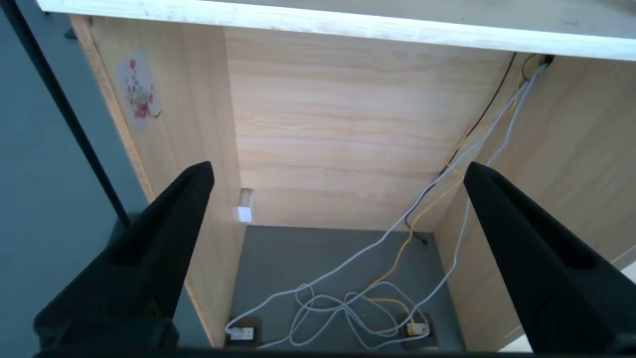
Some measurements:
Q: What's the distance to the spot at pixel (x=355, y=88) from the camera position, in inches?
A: 31.7 in
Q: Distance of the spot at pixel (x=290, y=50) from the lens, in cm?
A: 73.3 cm
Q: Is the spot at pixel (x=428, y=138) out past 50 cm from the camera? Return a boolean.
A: true
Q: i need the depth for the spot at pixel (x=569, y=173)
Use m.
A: 0.676 m
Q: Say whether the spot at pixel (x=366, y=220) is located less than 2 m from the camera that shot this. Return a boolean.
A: true
